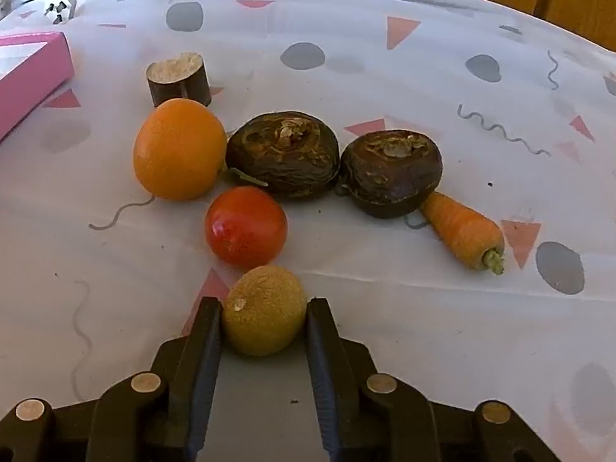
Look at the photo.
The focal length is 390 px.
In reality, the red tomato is 0.028 metres wide.
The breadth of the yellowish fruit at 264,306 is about 0.024 metres.
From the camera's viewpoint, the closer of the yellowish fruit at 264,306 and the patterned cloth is the yellowish fruit.
